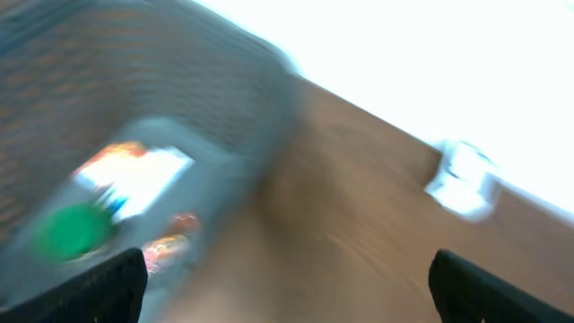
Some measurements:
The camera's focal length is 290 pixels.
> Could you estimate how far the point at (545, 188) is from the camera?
It's roughly 68.2 cm from the lens.
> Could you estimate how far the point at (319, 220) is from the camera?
It's roughly 55.5 cm from the lens.
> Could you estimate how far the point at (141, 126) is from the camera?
It's roughly 52.6 cm from the lens.
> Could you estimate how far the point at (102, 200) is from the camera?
It's roughly 45.1 cm from the lens.
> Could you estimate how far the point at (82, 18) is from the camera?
It's roughly 37.2 cm from the lens.
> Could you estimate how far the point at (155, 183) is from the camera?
It's roughly 48.3 cm from the lens.
